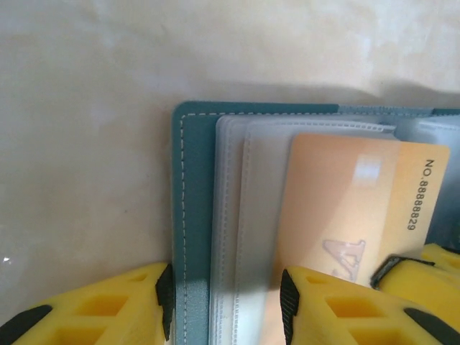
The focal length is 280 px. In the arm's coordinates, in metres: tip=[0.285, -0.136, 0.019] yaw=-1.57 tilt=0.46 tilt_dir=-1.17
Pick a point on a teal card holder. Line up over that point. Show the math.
Teal card holder: pixel (190, 215)
Where the gripper would land: (227, 278)
Offset right in the picture ≈ -0.012 m
Offset up in the picture ≈ 0.024 m
Picture right, in the arm's axes = (cos(yaw), sin(yaw)) = (cos(-1.57), sin(-1.57)) = (0.001, -1.000)
Picture up, in the arm's axes = (-sin(yaw), cos(yaw)) = (1.000, 0.001)
Move = offset right * picture right + offset up * picture up = -0.012 * (0.001, -1.000) + 0.024 * (1.000, 0.001) = (0.024, 0.012) m
Goal = tip + move = (0.285, -0.136) + (0.024, 0.012) = (0.309, -0.124) m
Length of the move = sqrt(0.024^2 + 0.012^2) = 0.027 m
Lined up before the move (within 0.02 m)? 0.027 >= 0.02, so no
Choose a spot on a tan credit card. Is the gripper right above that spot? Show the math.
Tan credit card: pixel (345, 201)
Where the gripper would land: (227, 278)
Offset right in the picture ≈ 0.034 m
Offset up in the picture ≈ 0.026 m
Picture right, in the arm's axes = (cos(yaw), sin(yaw)) = (cos(-1.57), sin(-1.57)) = (0.001, -1.000)
Picture up, in the arm's axes = (-sin(yaw), cos(yaw)) = (1.000, 0.001)
Move = offset right * picture right + offset up * picture up = 0.034 * (0.001, -1.000) + 0.026 * (1.000, 0.001) = (0.026, -0.034) m
Goal = tip + move = (0.285, -0.136) + (0.026, -0.034) = (0.311, -0.170) m
Length of the move = sqrt(0.026^2 + (-0.034)^2) = 0.043 m
Lined up (within 0.02 m)? 0.043 >= 0.02, so no
